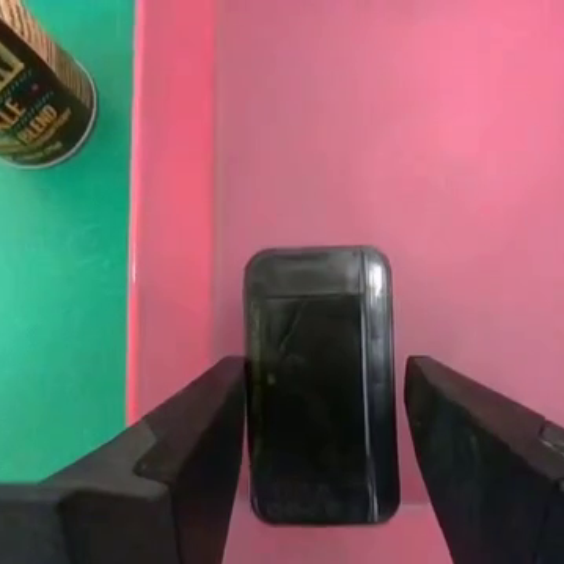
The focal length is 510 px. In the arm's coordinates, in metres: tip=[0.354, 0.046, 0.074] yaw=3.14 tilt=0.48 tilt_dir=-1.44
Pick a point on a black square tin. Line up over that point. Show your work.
Black square tin: pixel (318, 385)
Spot straight below the gripper: (328, 376)
Error right in the picture: about -0.002 m
Error up in the picture: about -0.002 m
Picture right, in the arm's axes = (cos(yaw), sin(yaw)) = (cos(3.14), sin(3.14)) = (-1.000, 0.002)
Picture up, in the arm's axes = (-sin(yaw), cos(yaw)) = (-0.002, -1.000)
Move = error right * picture right + error up * picture up = -0.002 * (-1.000, 0.002) + (-0.002) * (-0.002, -1.000) = (0.002, 0.002) m
Goal = tip + move = (0.354, 0.046) + (0.002, 0.002) = (0.356, 0.048) m
Length of the move = sqrt(0.002^2 + 0.002^2) = 0.003 m
Already lined up (within 0.02 m)? 0.003 < 0.02, so yes
